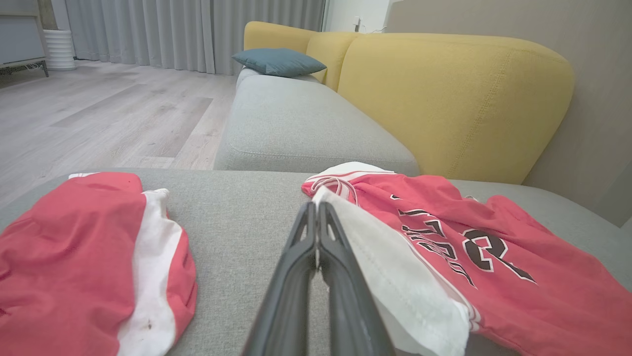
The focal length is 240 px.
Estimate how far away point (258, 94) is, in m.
0.942
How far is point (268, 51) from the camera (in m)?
1.624
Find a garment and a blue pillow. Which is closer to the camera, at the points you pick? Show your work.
Garment: at (549, 304), depth ≈ 21.6 cm
Blue pillow: at (279, 62), depth ≈ 149.9 cm
Depths: 21.6 < 149.9
Closer to the camera: garment
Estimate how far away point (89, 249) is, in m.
0.172
